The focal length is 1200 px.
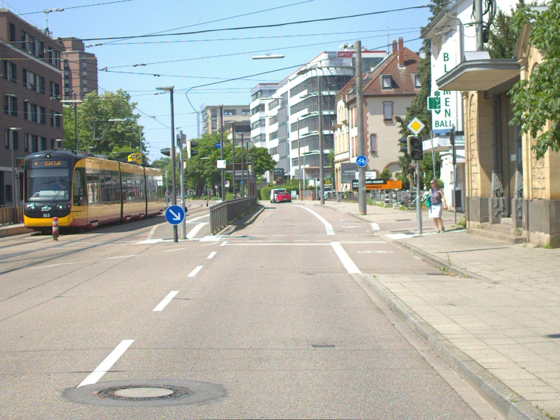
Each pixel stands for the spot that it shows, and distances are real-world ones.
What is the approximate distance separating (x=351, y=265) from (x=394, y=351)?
13.2 m

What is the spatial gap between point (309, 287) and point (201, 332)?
6.09 meters

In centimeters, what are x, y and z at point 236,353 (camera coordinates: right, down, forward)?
(-42, 136, 1139)

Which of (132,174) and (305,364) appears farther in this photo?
(132,174)

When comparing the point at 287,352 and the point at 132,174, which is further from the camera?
the point at 132,174

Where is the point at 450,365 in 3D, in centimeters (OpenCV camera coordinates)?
(153, 138, 1076)

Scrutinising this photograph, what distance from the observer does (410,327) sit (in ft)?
45.2

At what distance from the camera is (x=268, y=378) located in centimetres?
985

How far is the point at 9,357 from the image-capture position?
11.6 m

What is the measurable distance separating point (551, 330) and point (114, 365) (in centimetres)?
449

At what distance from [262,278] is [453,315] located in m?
7.44

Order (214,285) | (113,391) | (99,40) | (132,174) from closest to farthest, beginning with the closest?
(113,391) < (214,285) < (99,40) < (132,174)

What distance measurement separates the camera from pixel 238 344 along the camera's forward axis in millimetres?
12023

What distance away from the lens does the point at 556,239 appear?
2631 cm

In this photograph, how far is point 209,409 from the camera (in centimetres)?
857

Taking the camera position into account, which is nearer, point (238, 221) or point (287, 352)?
point (287, 352)

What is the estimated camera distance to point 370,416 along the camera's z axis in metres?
8.28

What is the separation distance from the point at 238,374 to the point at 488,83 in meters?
23.9

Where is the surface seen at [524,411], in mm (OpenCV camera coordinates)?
(1617, 1319, 7937)

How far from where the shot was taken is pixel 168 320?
1437cm

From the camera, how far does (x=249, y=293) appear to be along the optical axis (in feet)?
58.9

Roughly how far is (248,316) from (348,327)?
1.64 m

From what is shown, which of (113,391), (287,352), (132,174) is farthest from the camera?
(132,174)
